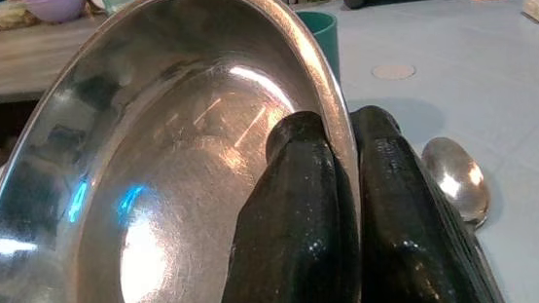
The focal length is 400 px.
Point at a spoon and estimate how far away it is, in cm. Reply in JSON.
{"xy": [457, 178], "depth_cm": 24.3}
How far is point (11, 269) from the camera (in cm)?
15.2
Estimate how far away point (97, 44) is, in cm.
15.3
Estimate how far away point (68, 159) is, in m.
0.17
